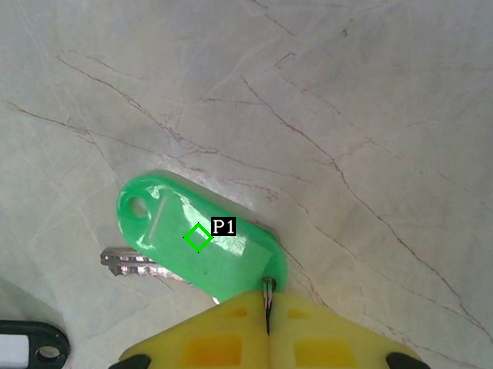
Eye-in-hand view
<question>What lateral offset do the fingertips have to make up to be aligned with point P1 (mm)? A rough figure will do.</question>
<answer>18 mm to the left.</answer>
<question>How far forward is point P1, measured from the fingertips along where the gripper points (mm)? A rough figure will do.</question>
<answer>12 mm.</answer>
